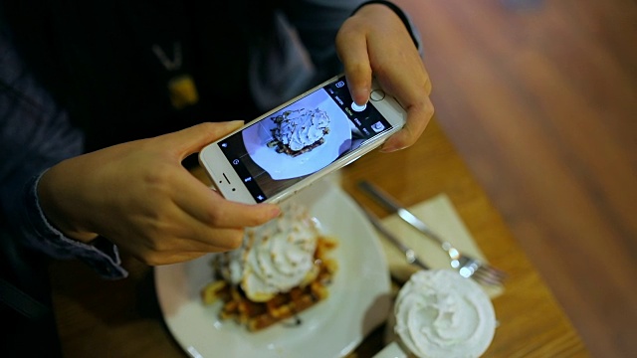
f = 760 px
* **greater camera distance (the white smartphone, the fork):** the fork
* **the surface at (x=166, y=200) z-depth:** 0.504 m
* **Euclidean distance the fork at (x=453, y=253) to the cream swirl at (x=275, y=256):** 0.163 m
* **depth at the waffle at (x=280, y=300):** 0.616 m
* **range to the cream swirl at (x=275, y=256):** 0.590 m
